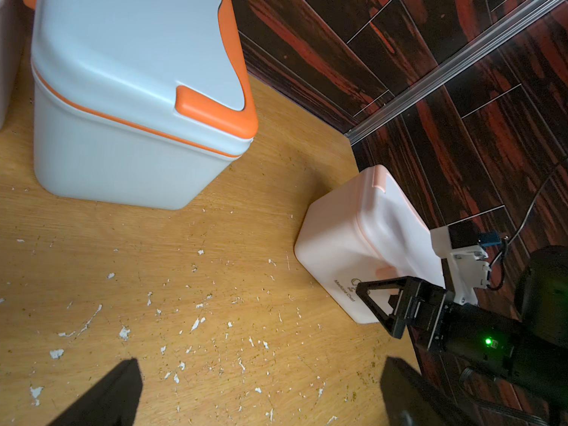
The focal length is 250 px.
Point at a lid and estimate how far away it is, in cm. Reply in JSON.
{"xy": [146, 61], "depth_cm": 16.1}
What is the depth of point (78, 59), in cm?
13.6
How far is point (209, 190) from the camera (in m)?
0.366
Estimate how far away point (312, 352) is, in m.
0.390
